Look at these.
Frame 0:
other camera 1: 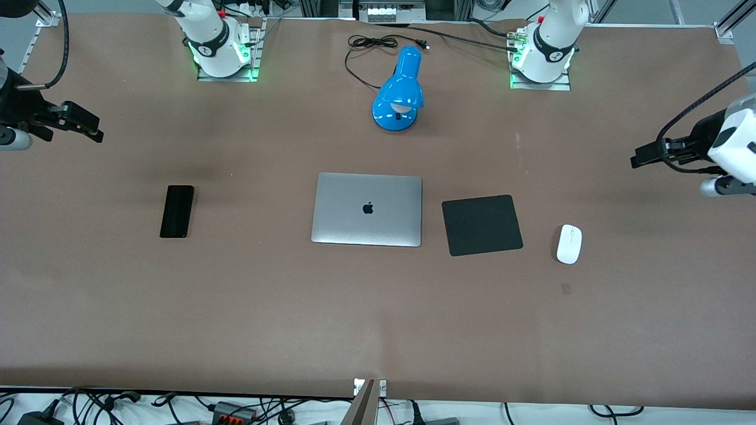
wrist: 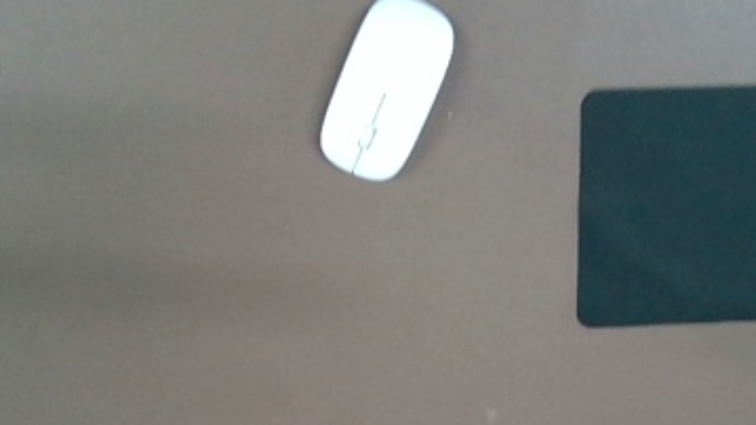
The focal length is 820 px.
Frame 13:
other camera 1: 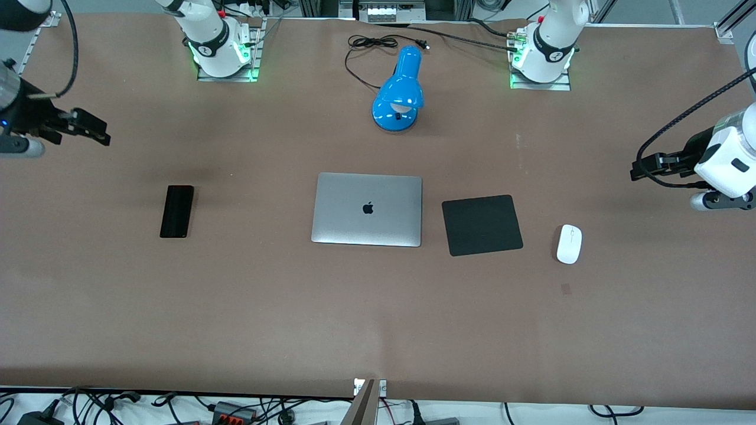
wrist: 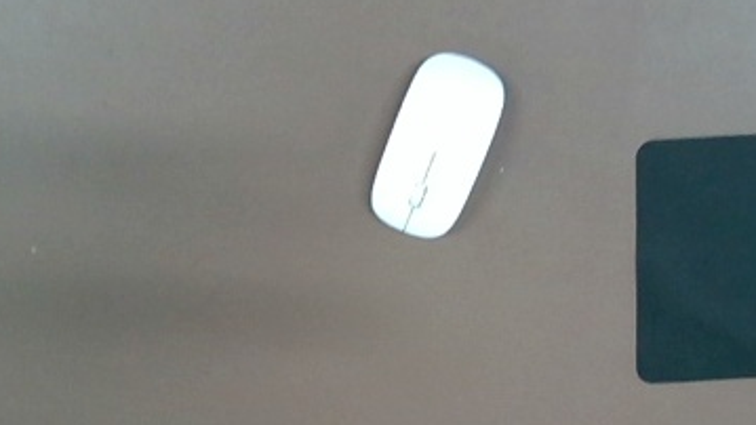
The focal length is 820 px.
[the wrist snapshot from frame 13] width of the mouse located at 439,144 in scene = 0.059m
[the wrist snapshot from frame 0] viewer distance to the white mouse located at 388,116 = 0.510m
